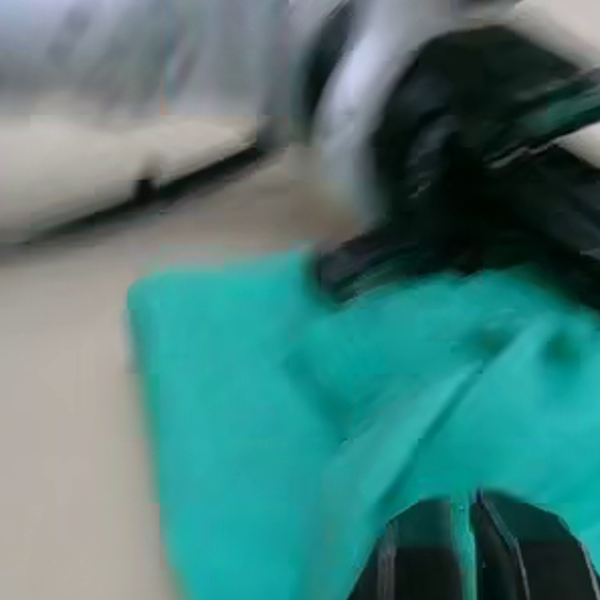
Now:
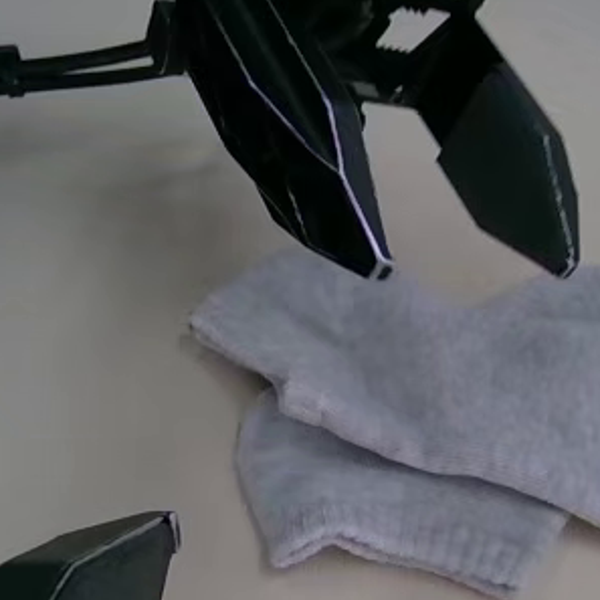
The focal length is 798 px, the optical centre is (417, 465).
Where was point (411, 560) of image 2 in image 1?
hidden
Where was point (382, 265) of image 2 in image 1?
moved
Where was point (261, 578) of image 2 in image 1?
out of view
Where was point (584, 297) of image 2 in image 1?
out of view
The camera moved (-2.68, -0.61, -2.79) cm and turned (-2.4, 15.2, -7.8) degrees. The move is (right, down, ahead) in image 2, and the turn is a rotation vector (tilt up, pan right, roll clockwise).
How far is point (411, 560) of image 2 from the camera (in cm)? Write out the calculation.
Match in image 1: hidden, so can't triangulate
Estimated depth ≈ 20.0 cm
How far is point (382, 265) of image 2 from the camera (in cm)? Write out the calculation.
Match in image 1: it moved, so can't triangulate
Estimated depth ≈ 15.1 cm
